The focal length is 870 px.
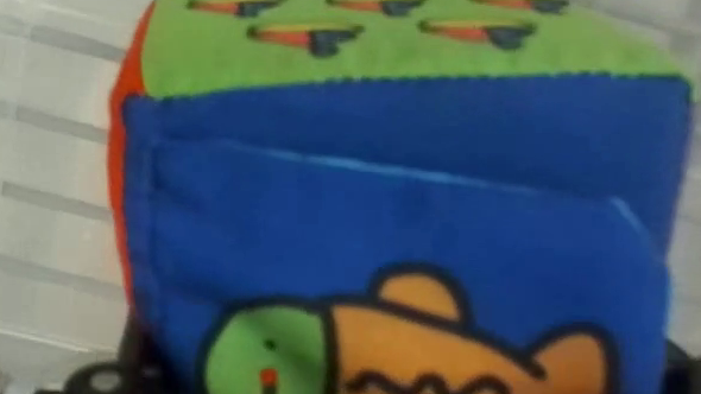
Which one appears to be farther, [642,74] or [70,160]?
[70,160]

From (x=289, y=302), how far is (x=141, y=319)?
22 millimetres

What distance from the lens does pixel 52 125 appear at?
19.9 cm

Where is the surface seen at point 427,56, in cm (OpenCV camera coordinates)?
(1.0, -1.9, 12.1)

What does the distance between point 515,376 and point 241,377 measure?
0.036 metres

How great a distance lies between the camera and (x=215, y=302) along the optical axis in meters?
0.117

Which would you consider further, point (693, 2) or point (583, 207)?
point (693, 2)

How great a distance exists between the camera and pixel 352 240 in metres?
0.116

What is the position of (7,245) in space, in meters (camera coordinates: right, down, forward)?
(-0.086, 0.012, 0.210)

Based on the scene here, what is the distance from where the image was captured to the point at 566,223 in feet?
0.386

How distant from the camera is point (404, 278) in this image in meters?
0.117

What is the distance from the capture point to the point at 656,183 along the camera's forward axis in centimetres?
12.1

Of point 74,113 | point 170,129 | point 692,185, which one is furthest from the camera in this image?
point 692,185

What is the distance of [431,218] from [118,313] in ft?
0.428

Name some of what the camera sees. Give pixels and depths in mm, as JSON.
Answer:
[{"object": "cube", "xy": [415, 184], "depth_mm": 116}]

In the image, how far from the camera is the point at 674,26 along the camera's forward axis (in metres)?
0.208

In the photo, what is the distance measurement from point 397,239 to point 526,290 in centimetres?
1.8

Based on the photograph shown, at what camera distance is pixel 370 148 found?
0.115 m
